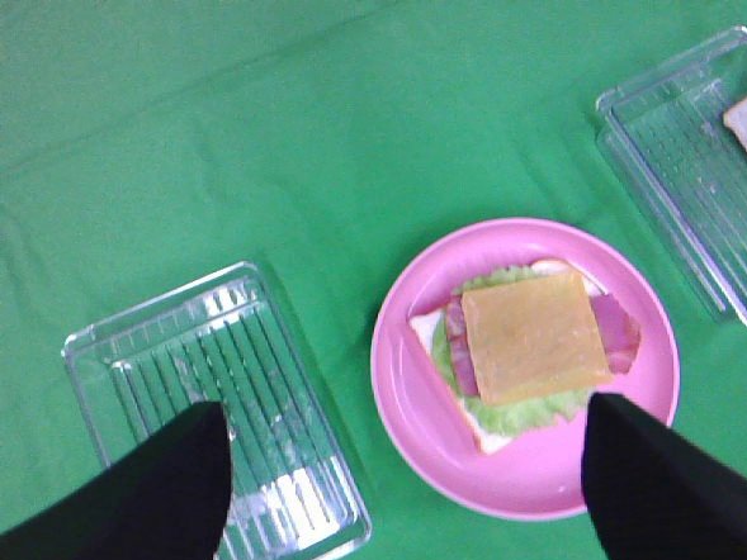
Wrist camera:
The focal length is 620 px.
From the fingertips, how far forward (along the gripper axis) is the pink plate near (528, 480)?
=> Roughly 250 mm
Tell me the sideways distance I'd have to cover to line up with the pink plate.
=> 89 mm right
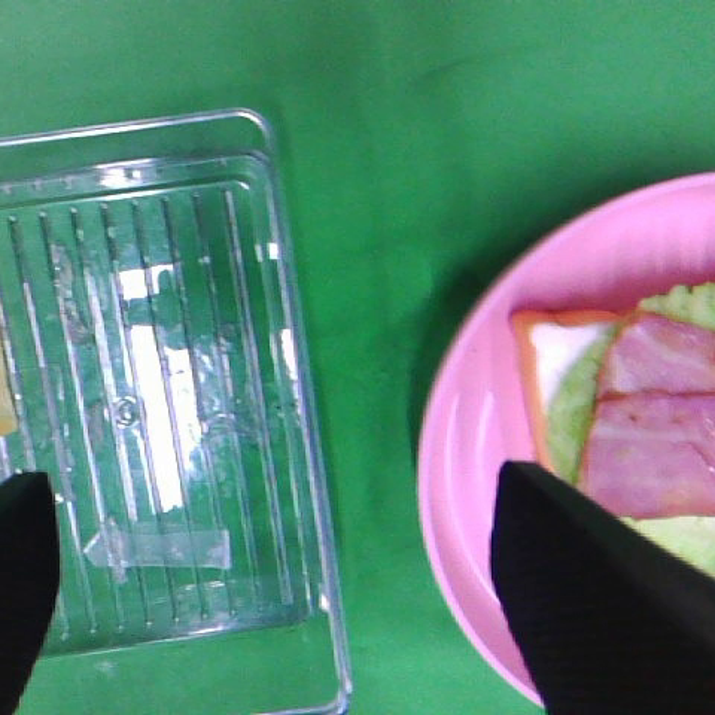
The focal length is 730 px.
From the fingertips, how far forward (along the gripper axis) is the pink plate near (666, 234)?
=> Roughly 156 mm
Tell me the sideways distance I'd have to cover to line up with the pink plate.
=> 144 mm right
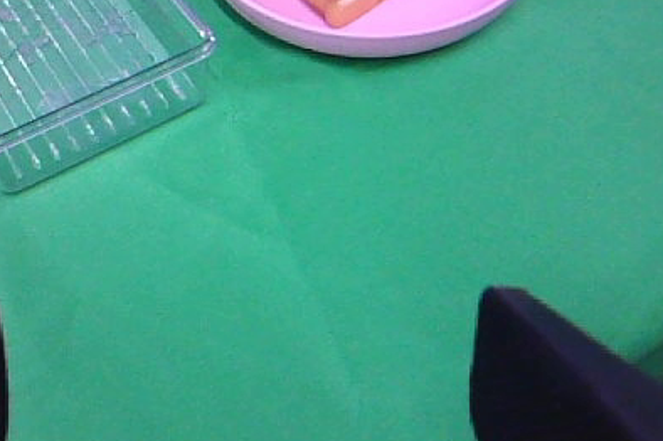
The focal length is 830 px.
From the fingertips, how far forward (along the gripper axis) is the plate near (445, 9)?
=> Roughly 387 mm
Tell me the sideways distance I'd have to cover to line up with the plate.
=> 131 mm right
